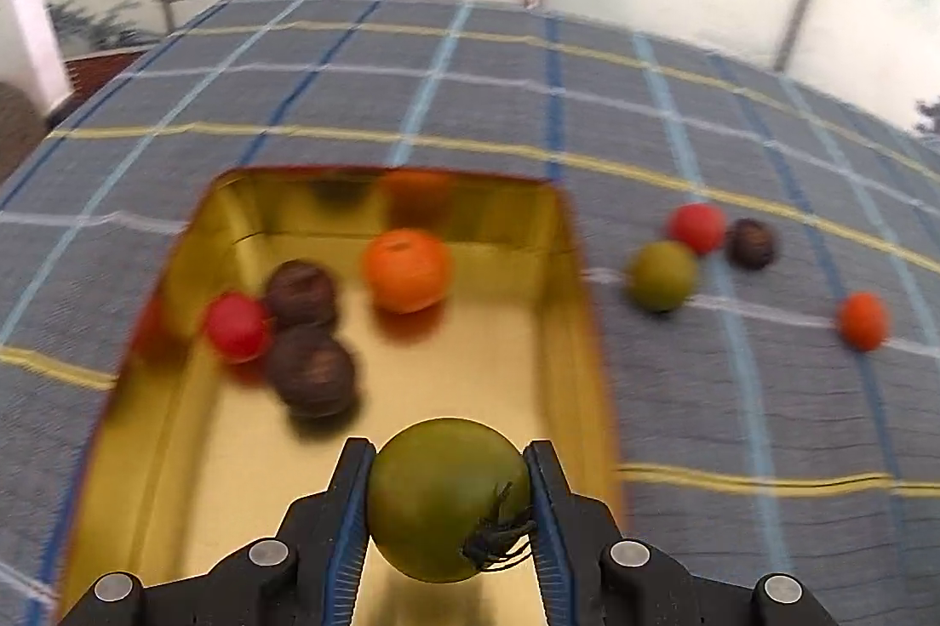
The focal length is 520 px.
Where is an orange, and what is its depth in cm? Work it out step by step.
Pixel: (408, 265)
Opposite edges: (367, 283), (450, 255)
Apparent size = √((450 − 367)² + (283 − 255)²) = 88 px
True size ≈ 4.1 cm
Distance = focal length × true size / apparent size = 520 × 4.1 / 88 = 24.2 cm
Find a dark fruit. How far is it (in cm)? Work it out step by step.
Pixel: (308, 369)
Opposite edges: (283, 331), (341, 412)
Apparent size = √((341 − 283)² + (412 − 331)²) = 100 px
True size ≈ 4.1 cm
Distance = focal length × true size / apparent size = 520 × 4.1 / 100 = 21.3 cm
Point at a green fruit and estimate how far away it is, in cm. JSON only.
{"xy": [663, 273], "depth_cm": 24.4}
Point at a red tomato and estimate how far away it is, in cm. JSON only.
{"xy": [701, 227], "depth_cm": 27.8}
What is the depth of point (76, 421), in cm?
20.4
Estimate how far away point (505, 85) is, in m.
0.41
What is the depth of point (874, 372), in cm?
24.6
